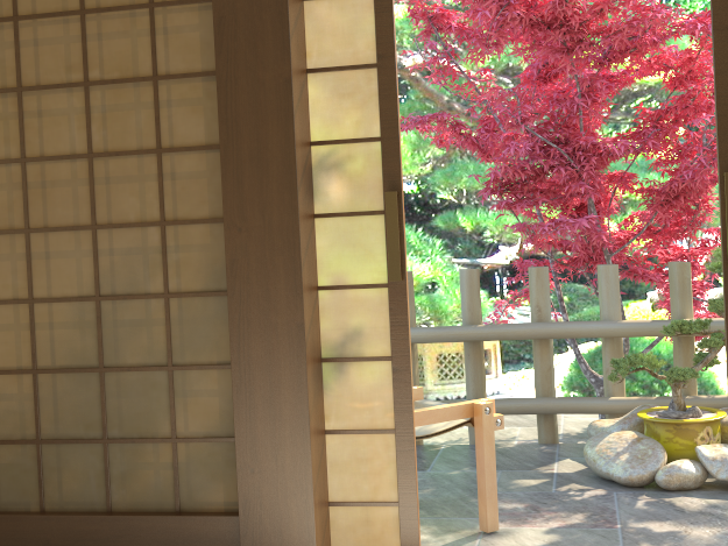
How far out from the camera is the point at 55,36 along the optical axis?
11.9 ft

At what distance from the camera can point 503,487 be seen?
16.5 feet

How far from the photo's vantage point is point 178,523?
355 cm

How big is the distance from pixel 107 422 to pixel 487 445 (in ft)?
5.07

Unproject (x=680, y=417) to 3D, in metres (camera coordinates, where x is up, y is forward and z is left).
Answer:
(-0.72, 5.17, -1.59)

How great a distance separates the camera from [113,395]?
3634 mm

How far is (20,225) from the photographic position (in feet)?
12.1

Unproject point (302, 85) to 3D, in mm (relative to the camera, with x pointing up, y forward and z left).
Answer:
(632, 3474, 208)

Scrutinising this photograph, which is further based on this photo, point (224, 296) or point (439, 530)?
point (439, 530)

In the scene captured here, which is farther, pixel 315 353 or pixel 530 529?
pixel 530 529

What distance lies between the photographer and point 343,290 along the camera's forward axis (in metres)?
3.56

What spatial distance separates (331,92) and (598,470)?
252cm

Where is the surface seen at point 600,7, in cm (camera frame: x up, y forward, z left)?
(146, 563, -130)

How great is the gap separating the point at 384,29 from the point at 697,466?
263 cm

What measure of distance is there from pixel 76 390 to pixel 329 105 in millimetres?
1338

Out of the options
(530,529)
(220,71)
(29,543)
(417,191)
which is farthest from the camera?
(417,191)

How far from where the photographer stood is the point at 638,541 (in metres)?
4.06

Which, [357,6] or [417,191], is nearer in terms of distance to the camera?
[357,6]

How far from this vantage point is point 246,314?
342cm

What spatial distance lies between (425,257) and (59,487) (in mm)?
6140

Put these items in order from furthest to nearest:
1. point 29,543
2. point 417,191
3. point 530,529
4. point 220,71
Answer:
1. point 417,191
2. point 530,529
3. point 29,543
4. point 220,71

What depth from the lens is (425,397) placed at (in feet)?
31.4

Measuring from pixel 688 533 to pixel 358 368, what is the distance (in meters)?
1.60
